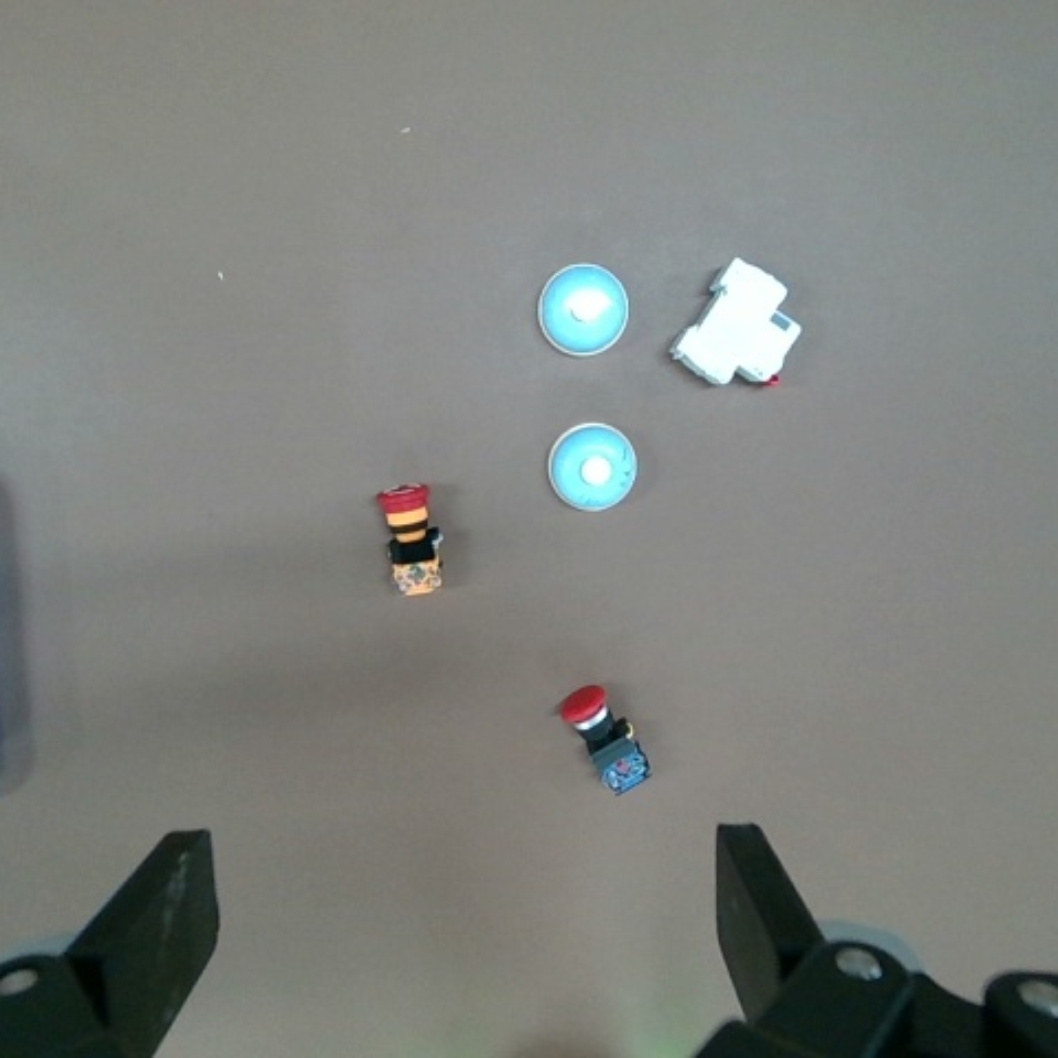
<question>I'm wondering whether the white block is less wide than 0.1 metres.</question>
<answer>Yes</answer>
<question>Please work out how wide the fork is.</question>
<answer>I can't spot any fork.</answer>
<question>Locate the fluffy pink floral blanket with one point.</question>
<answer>I can't answer that: there isn't a fluffy pink floral blanket in the photo.</answer>
